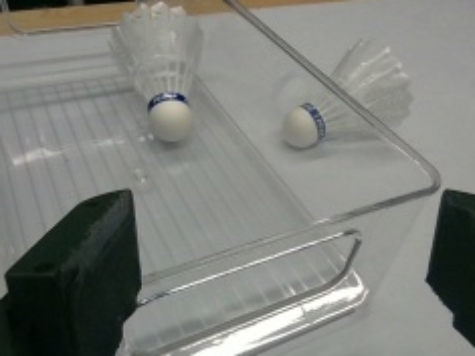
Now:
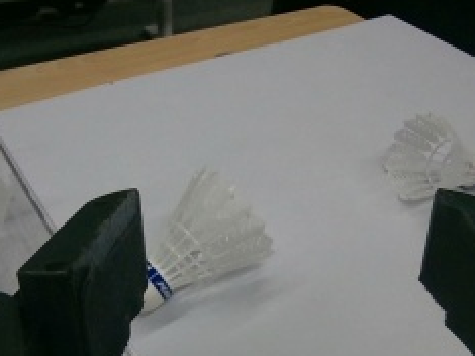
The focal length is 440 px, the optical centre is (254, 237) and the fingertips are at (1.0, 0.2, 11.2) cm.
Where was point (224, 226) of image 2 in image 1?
[376, 79]
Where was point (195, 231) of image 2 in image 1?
[351, 84]
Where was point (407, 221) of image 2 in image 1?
out of view
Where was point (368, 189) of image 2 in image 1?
out of view
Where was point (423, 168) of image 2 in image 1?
out of view
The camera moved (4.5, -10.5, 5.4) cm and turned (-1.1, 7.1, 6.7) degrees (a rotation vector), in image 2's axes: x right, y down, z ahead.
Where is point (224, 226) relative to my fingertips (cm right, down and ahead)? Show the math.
Same point in image 1: (376, 79)
Lens distortion: small
Corrected for the turn = (376, 79) rotated by (1.1, -7.1, -6.7) degrees = (301, 63)
Parallax in y = 63 - 226 = -163 px
Pixels from centre = 63 - 237 = -174 px
Depth = (focal length × move down - pixels from centre × move ahead) / parallax = (440 × (-10.5) - (-174) × 5.4) / (-163) = (-4620 - (-939.6)) / (-163) = -3680.4 / (-163) = 22.6 cm
Right of the camera = (x - centre x) × depth / focal length = (224 - 254) × 22.6 / 440 = -1.5 cm
Down from the camera = (y - centre y) × depth / focal length = (226 - 237) × 22.6 / 440 = -0.6 cm
Offset = (right, down, depth) - fingertips = (-1.5, -0.6, 22.6) - (1.0, 0.2, 11.2) = (-2.5, -0.8, 11.4) cm
Is that point where the fingertips would close? no
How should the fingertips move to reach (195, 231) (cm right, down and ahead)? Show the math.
Same point in image 1: (351, 84)
Lens distortion: small
Corrected for the turn = (351, 84) rotated by (1.1, -7.1, -6.7) degrees = (277, 70)
Parallax in y = 70 - 231 = -161 px
Pixels from centre = 70 - 237 = -167 px
Depth = (focal length × move down - pixels from centre × move ahead) / parallax = (440 × (-10.5) - (-167) × 5.4) / (-161) = (-4620 - (-901.8)) / (-161) = -3718.2 / (-161) = 23.1 cm
Right of the camera = (x - centre x) × depth / focal length = (195 - 254) × 23.1 / 440 = -3.1 cm
Down from the camera = (y - centre y) × depth / focal length = (231 - 237) × 23.1 / 440 = -0.3 cm
Offset = (right, down, depth) - fingertips = (-3.1, -0.3, 23.1) - (1.0, 0.2, 11.2) = (-4.1, -0.5, 11.9) cm
Is that point where the fingertips would close? no
